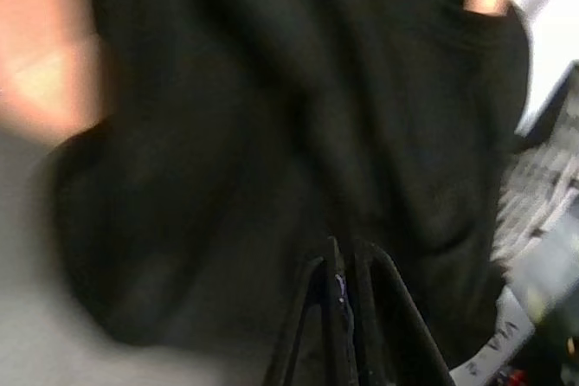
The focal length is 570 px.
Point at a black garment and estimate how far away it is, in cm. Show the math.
Location: (321, 93)
Edges: (76, 138), (504, 166)
Size in pixels = sqrt((504 - 76)^2 + (166 - 138)^2) = 429 px
Real size: about 23.3 cm
Depth = focal length * real size / size in pixels = 570 * 23.3 / 429 = 31.0 cm
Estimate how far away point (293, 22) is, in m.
0.274
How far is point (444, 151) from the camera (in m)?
0.321
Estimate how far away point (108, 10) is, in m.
0.244
